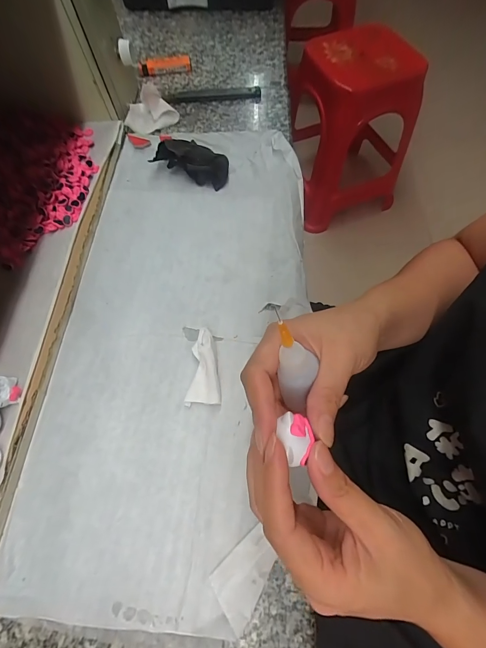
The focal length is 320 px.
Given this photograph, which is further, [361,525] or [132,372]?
[132,372]

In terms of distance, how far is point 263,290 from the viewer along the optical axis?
1.060 feet

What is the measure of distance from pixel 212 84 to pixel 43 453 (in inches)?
20.66

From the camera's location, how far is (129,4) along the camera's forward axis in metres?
0.581

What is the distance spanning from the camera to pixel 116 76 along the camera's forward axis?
393 millimetres

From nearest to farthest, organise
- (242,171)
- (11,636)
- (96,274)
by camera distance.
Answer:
(11,636)
(96,274)
(242,171)

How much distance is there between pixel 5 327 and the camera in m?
0.301

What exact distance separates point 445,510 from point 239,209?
360 millimetres

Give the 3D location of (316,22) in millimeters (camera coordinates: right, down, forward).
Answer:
(419, -1727, 1835)

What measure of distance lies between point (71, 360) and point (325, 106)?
3.370 ft

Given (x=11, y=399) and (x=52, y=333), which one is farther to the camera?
(x=52, y=333)

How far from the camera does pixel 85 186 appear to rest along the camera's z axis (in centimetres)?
35.9

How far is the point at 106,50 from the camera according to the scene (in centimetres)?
36.9

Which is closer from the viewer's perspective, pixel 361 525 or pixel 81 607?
pixel 361 525

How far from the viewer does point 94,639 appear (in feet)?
0.714

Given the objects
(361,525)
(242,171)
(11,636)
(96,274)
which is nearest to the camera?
(361,525)

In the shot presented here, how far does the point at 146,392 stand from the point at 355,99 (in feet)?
3.482

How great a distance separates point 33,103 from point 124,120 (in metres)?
0.108

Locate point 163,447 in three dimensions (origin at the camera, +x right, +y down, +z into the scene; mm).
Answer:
(-66, 102, 264)

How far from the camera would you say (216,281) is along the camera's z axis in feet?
1.084

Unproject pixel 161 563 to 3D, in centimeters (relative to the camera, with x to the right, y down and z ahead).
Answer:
(-5.9, 17.2, 23.0)

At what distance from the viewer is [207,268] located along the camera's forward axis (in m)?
0.339

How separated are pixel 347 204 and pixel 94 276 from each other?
1.198 meters
